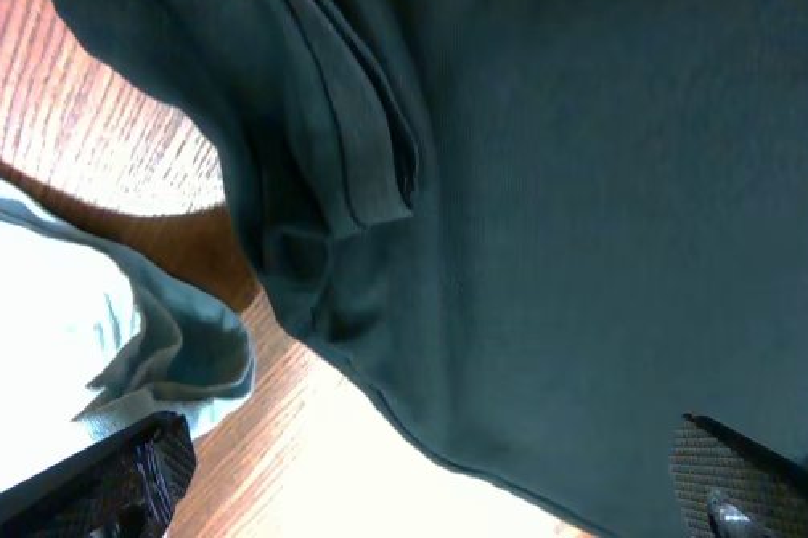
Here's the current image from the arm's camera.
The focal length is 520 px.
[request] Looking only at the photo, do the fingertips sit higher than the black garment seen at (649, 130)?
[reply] No.
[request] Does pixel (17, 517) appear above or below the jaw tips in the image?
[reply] In the image, pixel (17, 517) is below the jaw tips.
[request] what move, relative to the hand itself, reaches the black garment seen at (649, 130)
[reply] You'd move 6.5 centimeters right, 3.8 centimeters up and 8.5 centimeters forward.
